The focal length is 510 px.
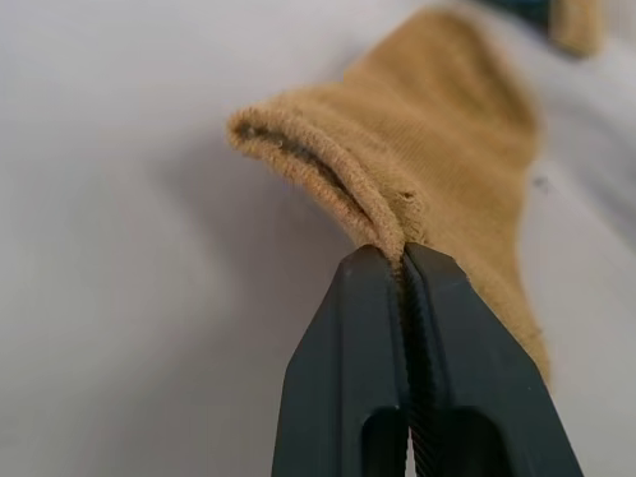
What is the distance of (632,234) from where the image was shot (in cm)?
22.4

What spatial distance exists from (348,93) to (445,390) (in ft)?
0.337

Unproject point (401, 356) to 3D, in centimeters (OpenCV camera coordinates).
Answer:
(1.1, 1.6, 6.7)

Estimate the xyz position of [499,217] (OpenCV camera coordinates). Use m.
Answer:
(0.060, -0.007, 0.164)

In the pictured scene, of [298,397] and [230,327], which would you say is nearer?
[298,397]

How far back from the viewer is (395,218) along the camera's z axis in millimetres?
98

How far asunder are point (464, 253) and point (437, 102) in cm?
7.6

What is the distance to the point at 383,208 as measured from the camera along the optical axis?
0.097 m

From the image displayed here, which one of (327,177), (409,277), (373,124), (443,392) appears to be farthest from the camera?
(373,124)

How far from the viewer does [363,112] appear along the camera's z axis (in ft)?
0.457

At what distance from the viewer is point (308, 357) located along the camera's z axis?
67mm

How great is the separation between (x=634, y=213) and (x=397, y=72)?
0.468ft

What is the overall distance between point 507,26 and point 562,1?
3.6 centimetres

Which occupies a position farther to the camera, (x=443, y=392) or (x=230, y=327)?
(x=230, y=327)

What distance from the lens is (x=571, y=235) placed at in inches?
8.03

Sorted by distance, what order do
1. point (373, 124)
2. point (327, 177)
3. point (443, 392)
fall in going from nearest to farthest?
1. point (443, 392)
2. point (327, 177)
3. point (373, 124)

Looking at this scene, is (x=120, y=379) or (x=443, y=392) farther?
(x=120, y=379)

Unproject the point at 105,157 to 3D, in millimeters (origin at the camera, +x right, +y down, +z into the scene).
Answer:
(-55, -21, 132)

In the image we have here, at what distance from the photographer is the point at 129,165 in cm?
13.3

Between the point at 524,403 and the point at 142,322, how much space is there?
0.265ft

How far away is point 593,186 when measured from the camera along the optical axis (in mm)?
237

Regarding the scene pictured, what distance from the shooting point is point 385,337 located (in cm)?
6.8

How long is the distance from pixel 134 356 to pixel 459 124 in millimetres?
141
